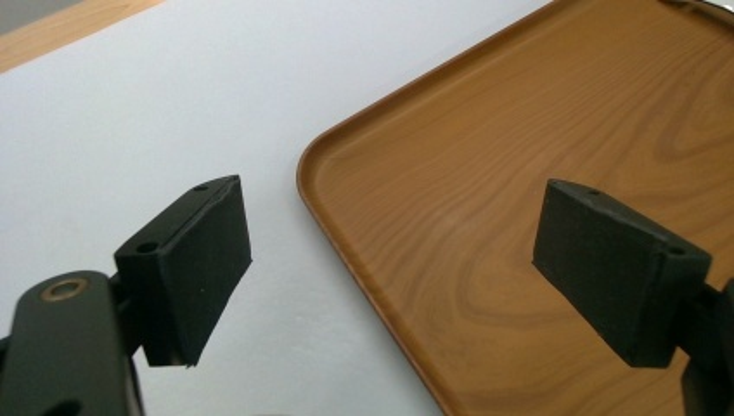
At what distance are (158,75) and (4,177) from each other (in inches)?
4.79

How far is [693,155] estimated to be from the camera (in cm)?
20.7

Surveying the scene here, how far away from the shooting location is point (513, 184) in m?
0.210

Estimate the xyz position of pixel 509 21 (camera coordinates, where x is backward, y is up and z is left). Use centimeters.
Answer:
(-27.5, 13.7, -10.5)

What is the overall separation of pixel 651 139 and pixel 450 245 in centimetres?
13.4

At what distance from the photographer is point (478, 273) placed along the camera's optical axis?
190mm

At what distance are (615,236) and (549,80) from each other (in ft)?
0.648

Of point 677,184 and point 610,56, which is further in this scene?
point 610,56

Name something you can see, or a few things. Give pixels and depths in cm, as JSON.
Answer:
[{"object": "wooden tray", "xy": [520, 174], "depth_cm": 21.3}]

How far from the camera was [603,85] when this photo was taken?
235 millimetres

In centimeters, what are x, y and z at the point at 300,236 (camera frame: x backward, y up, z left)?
(-21.1, -1.6, 3.7)

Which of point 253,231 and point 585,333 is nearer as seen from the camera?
point 585,333

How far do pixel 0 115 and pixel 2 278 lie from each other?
13.9 cm

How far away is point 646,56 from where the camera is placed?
0.797 feet

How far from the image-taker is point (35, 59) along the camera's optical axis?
305 millimetres

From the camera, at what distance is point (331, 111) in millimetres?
251

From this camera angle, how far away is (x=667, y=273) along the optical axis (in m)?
0.068

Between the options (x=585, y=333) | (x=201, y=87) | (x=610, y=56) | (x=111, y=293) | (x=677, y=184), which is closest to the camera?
(x=111, y=293)
